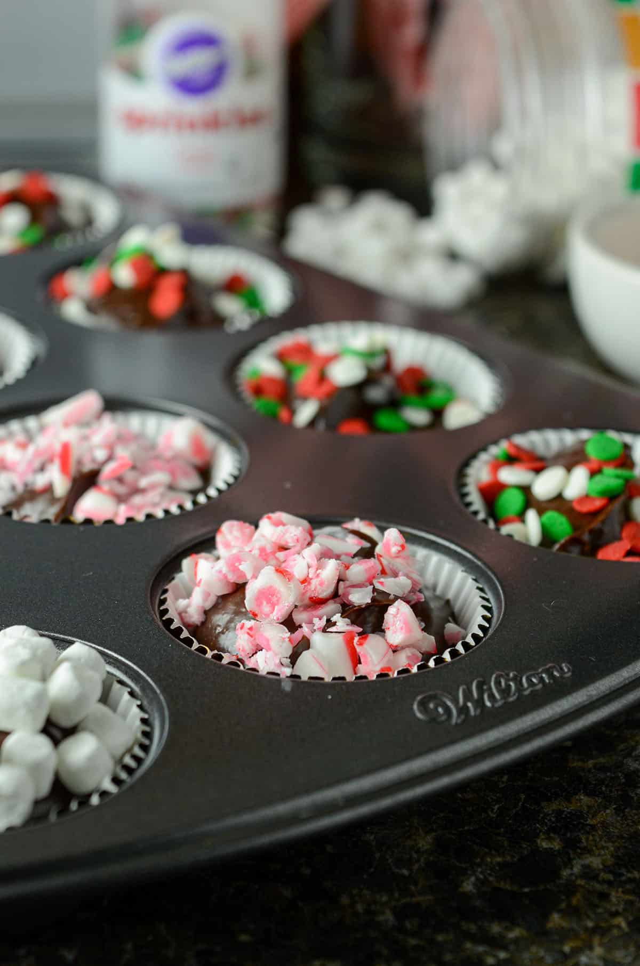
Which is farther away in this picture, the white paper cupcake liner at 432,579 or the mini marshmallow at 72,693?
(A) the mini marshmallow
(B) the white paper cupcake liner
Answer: (B)
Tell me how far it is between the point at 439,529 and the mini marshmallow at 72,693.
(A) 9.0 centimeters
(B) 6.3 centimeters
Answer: (A)
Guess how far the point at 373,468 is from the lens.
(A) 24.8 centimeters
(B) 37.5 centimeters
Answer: (B)
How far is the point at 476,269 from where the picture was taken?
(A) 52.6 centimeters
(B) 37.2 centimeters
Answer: (A)
